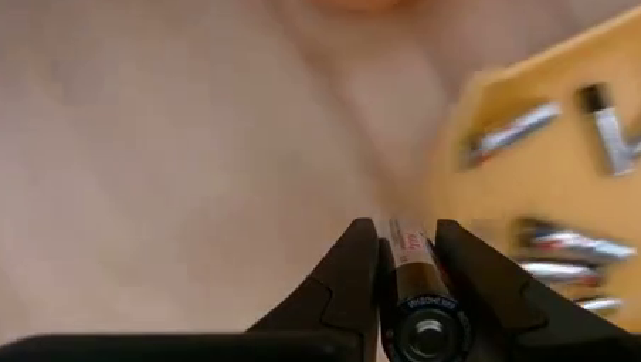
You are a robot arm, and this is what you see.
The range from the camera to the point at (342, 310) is 6.4 centimetres.
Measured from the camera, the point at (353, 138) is 20.0 centimetres away.
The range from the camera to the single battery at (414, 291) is 6.9 centimetres.
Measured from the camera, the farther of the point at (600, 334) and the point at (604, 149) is the point at (604, 149).
